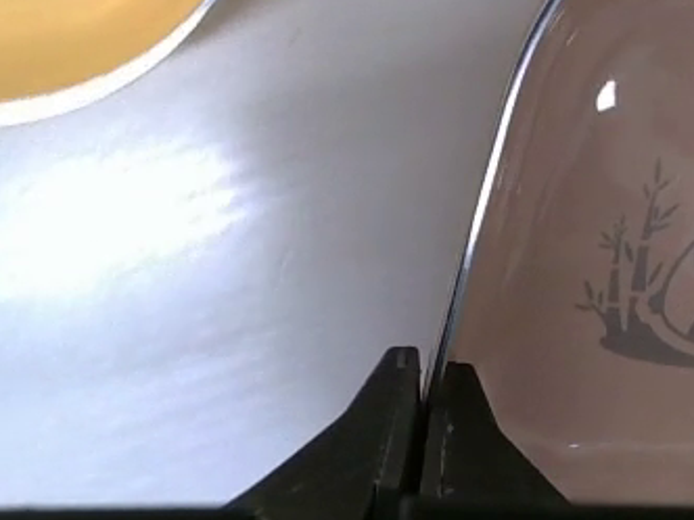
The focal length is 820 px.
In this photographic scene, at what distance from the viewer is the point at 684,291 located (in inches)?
6.51

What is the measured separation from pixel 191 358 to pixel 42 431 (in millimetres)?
36

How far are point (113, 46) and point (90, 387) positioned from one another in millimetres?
73

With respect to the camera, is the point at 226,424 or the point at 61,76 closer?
the point at 61,76

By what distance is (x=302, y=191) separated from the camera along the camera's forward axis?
17.0 centimetres

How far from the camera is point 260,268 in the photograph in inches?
6.85

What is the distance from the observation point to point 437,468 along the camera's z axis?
0.295 feet

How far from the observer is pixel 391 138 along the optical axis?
0.546 ft

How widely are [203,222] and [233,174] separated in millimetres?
12

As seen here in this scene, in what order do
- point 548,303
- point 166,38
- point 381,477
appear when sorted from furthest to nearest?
point 548,303 > point 166,38 > point 381,477

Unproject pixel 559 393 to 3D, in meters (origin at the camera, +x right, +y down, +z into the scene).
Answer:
(0.045, 0.029, 0.170)

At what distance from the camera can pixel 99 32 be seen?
0.155 m

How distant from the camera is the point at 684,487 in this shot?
7.00 inches

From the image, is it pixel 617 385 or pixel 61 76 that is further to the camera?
pixel 617 385

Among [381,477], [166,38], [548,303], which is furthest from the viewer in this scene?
[548,303]

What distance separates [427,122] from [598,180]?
0.036 m

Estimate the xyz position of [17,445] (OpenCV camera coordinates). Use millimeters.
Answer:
(-70, 40, 185)

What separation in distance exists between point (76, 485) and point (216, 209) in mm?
70

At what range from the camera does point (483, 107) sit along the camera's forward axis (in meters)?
0.164

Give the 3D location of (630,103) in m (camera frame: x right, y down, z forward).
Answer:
(0.055, -0.031, 0.154)

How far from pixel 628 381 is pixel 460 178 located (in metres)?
0.057

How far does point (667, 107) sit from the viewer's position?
0.154 metres

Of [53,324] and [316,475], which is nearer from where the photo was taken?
[316,475]
